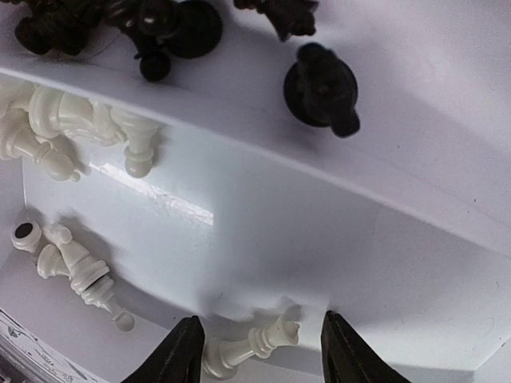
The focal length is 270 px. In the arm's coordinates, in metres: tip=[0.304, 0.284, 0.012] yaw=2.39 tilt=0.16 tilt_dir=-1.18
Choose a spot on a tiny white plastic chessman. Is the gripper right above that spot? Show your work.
Tiny white plastic chessman: pixel (222, 357)
Going straight down, the gripper lands at: (260, 329)
Gap right in the image ≈ -0.013 m
Gap up in the image ≈ -0.011 m
Image right, in the arm's axes = (cos(yaw), sin(yaw)) = (cos(2.39), sin(2.39)) = (-0.731, 0.683)
Image up, in the arm's axes = (-sin(yaw), cos(yaw)) = (-0.683, -0.731)
Move = gap right · image right + gap up · image up = -0.013 · (-0.731, 0.683) + (-0.011) · (-0.683, -0.731) = (0.017, -0.001) m
New position = tip + move = (0.304, 0.284) + (0.017, -0.001) = (0.321, 0.283) m
Distance to move = √(0.017² + (-0.001)²) = 0.017 m
Lined up (within 0.02 m)? 0.017 < 0.02, so yes
